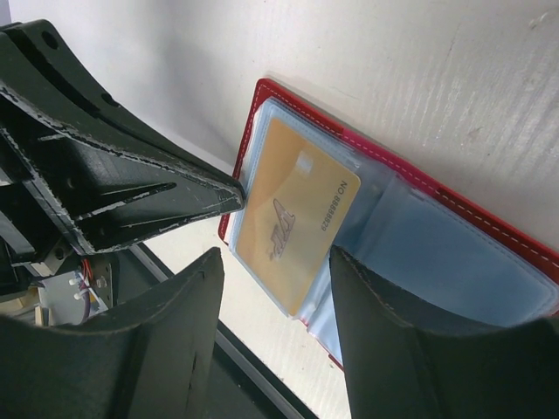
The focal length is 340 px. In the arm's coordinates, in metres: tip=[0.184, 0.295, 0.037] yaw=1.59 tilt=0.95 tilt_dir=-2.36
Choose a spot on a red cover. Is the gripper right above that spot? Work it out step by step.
Red cover: at (538, 255)
Spot straight below the gripper: (301, 244)
Error right in the image ≈ 0.087 m
Error up in the image ≈ 0.014 m (measured in the arm's xy plane; from this camera angle, the point appears below the landing spot)
Image right, in the arm's axes = (cos(yaw), sin(yaw)) = (cos(1.59), sin(1.59)) = (-0.019, 1.000)
Image up, in the arm's axes = (-sin(yaw), cos(yaw)) = (-1.000, -0.019)
Move = error right * image right + error up * image up = 0.087 * (-0.019, 1.000) + 0.014 * (-1.000, -0.019) = (-0.016, 0.087) m
New position = tip + move = (0.184, 0.295) + (-0.016, 0.087) = (0.168, 0.382) m
Distance to move = sqrt((-0.016)^2 + 0.087^2) = 0.088 m
Lined up (within 0.02 m)? 0.088 >= 0.02, so no
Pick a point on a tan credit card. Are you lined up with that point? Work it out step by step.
Tan credit card: at (303, 192)
Spot straight below the gripper: (301, 244)
Error right in the image ≈ 0.000 m
Error up in the image ≈ 0.025 m
Image right, in the arm's axes = (cos(yaw), sin(yaw)) = (cos(1.59), sin(1.59)) = (-0.019, 1.000)
Image up, in the arm's axes = (-sin(yaw), cos(yaw)) = (-1.000, -0.019)
Move = error right * image right + error up * image up = 0.000 * (-0.019, 1.000) + 0.025 * (-1.000, -0.019) = (-0.025, 0.000) m
New position = tip + move = (0.184, 0.295) + (-0.025, 0.000) = (0.159, 0.295) m
Distance to move = sqrt((-0.025)^2 + 0.000^2) = 0.025 m
Lined up (within 0.02 m)? 0.025 >= 0.02, so no
